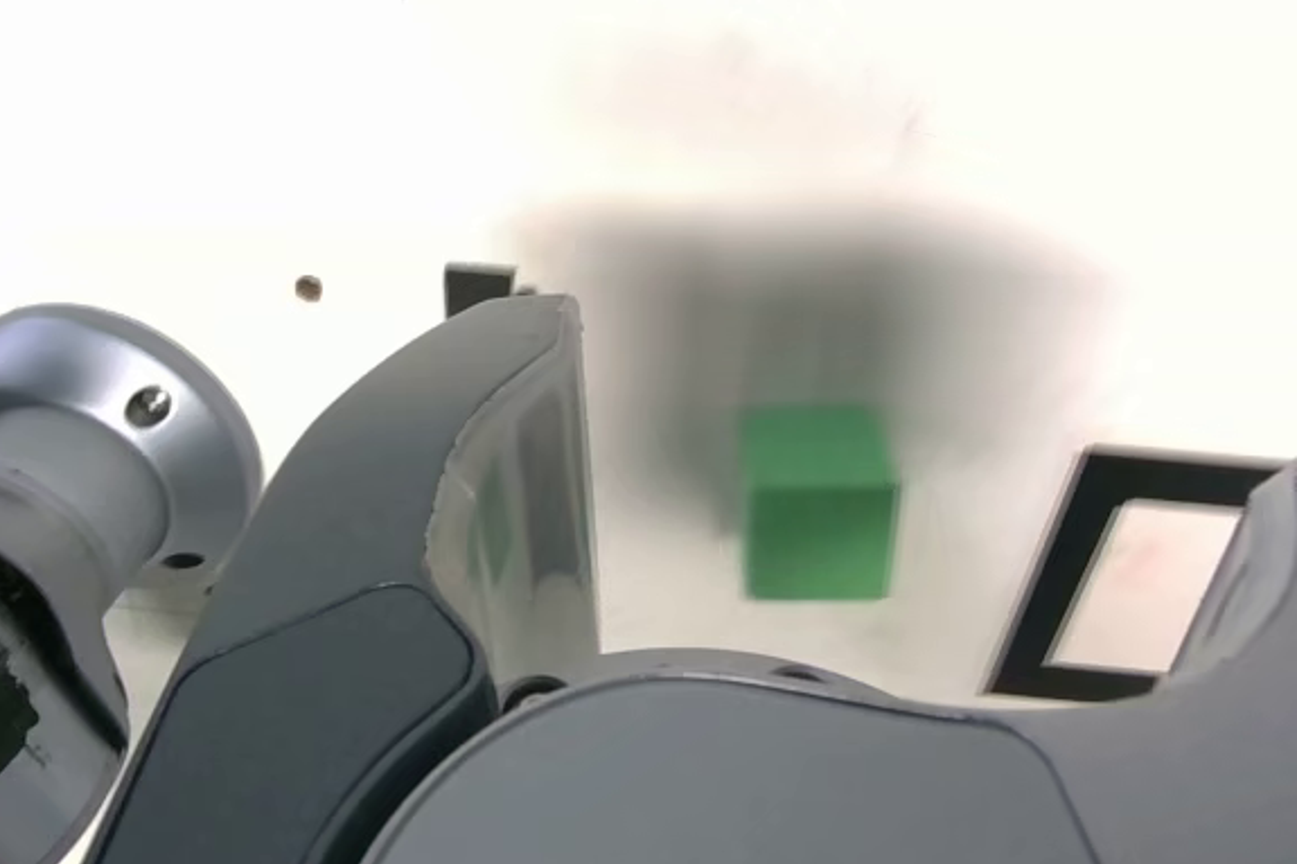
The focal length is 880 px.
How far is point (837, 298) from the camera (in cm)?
24.4
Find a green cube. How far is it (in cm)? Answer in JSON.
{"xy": [824, 490], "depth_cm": 22.8}
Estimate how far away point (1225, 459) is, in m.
0.256
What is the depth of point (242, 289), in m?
0.259
